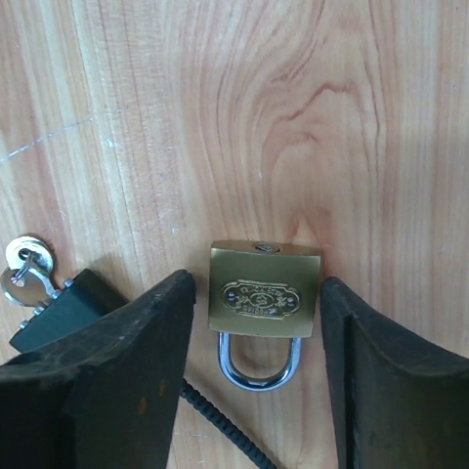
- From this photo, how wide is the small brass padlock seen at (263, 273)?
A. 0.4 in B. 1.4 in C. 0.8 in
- B.
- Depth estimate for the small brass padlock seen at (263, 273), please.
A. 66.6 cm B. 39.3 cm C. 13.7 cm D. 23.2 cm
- C.
